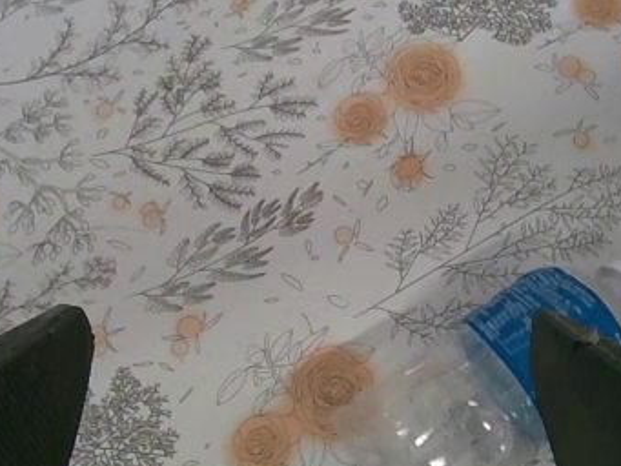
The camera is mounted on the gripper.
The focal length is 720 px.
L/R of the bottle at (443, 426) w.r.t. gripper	right
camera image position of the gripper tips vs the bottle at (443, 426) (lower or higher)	higher
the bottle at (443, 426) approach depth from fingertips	6.5cm
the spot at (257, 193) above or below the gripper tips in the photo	above
